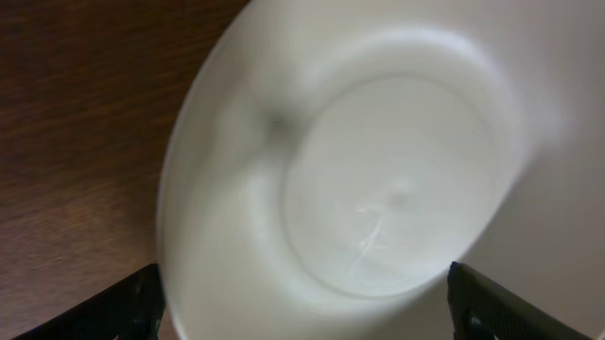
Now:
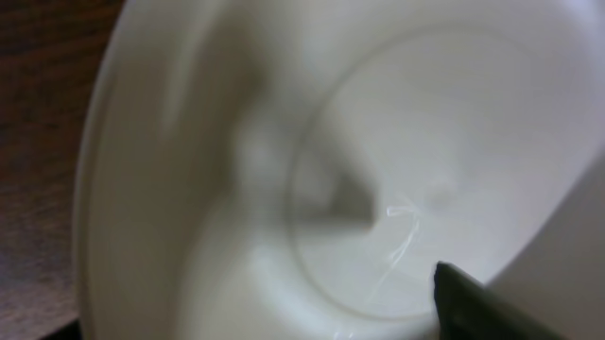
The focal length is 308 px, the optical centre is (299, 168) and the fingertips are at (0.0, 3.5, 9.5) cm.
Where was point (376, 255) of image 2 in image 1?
[350, 243]
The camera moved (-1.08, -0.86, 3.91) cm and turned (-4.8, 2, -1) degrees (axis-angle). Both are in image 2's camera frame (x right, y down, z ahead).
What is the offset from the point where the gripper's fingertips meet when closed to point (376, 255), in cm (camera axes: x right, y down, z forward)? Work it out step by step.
Same point in image 1: (350, 243)
Lens distortion: small
With the camera's turn undone = (350, 243) rotated by (4.8, -2, 1) degrees = (337, 217)
Shift in x = 337 - 376 = -39 px
Pixels from centre = 337 - 299 = 38 px
Depth = (focal length * move right - pixels from centre * move ahead) / shift = (308 * (-1.08) - 38 * 3.91) / (-39) = (-332.64 - 148.58) / (-39) = -481.22 / (-39) = 12.3 cm
Right of the camera = (x - centre x) * depth / focal length = (376 - 299) * 12.3 / 308 = 3.1 cm
Down from the camera = (y - centre y) * depth / focal length = (255 - 168) * 12.3 / 308 = 3.5 cm
From the fingertips = (right, down, depth) - fingertips = (3.1, 3.5, 12.3) - (0.0, 3.5, 9.5) = (3.1, 0.0, 2.8) cm
Would the fingertips close on that exact spot? no
